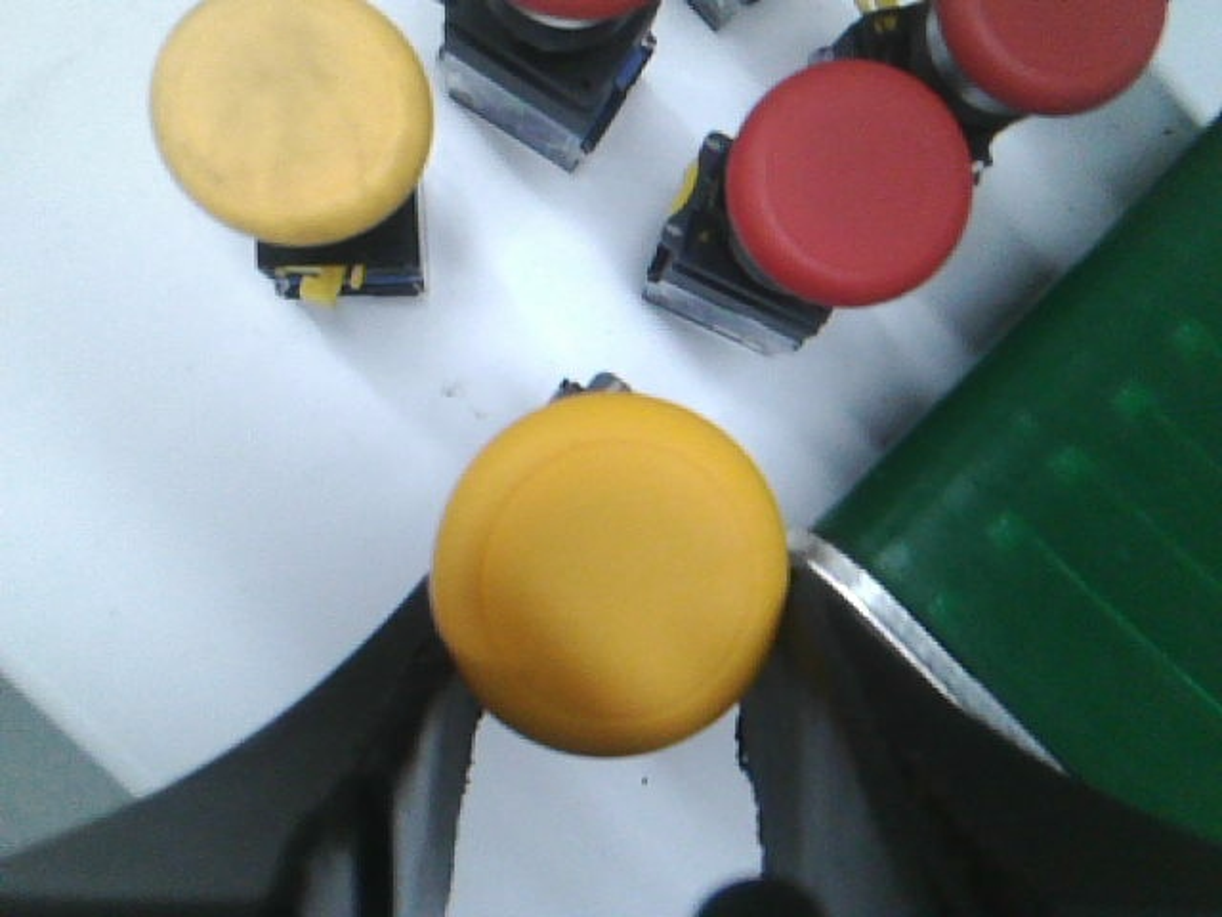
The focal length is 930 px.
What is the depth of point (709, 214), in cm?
17.7
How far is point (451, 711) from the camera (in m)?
0.105
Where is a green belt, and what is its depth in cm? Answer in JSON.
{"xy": [1070, 593], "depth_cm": 15.1}
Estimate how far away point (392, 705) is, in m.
0.086
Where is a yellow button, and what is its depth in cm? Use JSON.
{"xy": [608, 570], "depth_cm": 10.0}
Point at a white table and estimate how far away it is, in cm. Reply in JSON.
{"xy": [172, 497], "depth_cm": 20.0}
